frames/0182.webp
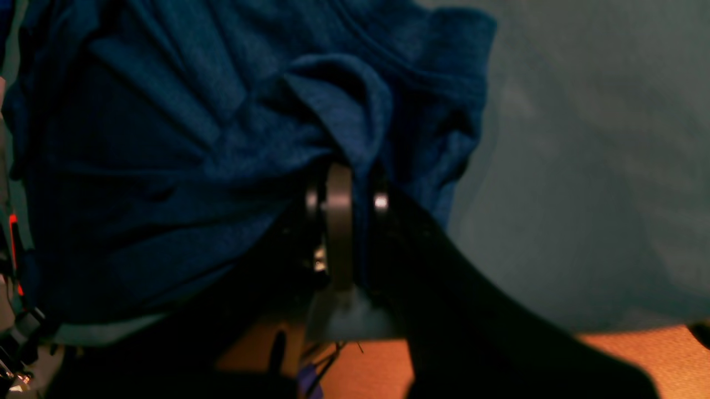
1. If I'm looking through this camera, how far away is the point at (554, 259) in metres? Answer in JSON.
{"value_m": 0.095}
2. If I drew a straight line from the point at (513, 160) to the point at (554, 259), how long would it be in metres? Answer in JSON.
{"value_m": 0.033}
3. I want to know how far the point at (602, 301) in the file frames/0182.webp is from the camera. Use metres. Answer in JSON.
{"value_m": 0.091}
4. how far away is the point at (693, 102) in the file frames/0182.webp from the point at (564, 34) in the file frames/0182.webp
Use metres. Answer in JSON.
{"value_m": 0.037}
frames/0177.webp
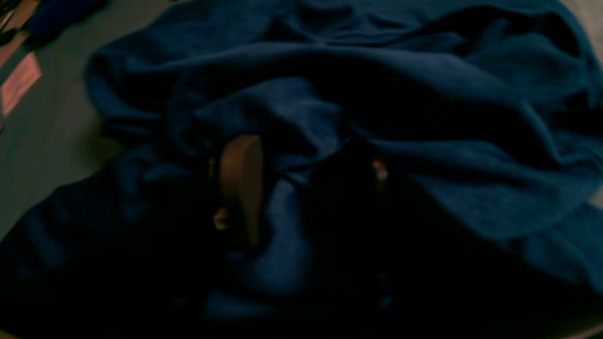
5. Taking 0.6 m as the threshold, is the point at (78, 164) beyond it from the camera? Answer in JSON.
{"value": false}
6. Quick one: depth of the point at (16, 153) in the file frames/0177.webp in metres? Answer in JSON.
{"value_m": 0.266}
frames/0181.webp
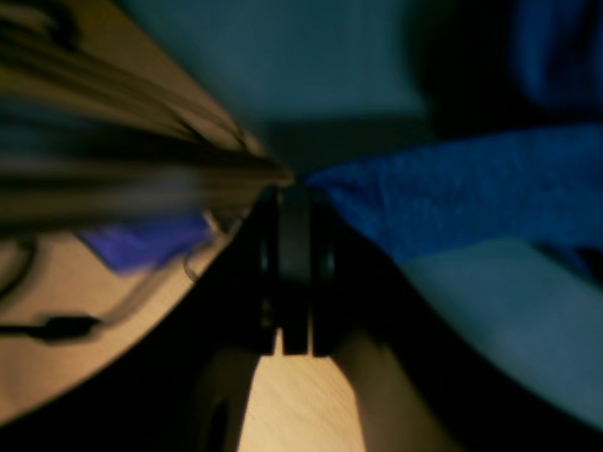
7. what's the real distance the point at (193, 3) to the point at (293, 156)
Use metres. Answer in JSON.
{"value_m": 0.094}
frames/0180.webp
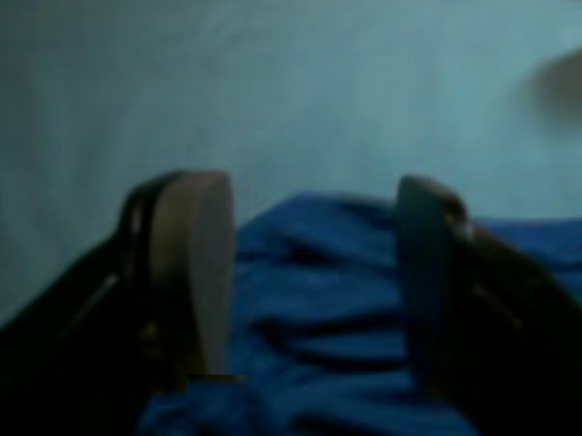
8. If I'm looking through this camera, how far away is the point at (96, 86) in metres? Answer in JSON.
{"value_m": 0.432}
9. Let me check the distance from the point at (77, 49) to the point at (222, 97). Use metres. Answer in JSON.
{"value_m": 0.147}
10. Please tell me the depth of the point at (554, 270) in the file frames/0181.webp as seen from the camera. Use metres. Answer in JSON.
{"value_m": 0.174}
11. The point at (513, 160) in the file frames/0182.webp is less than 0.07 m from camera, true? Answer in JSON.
{"value": false}
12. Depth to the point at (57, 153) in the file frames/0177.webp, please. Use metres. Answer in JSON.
{"value_m": 0.246}
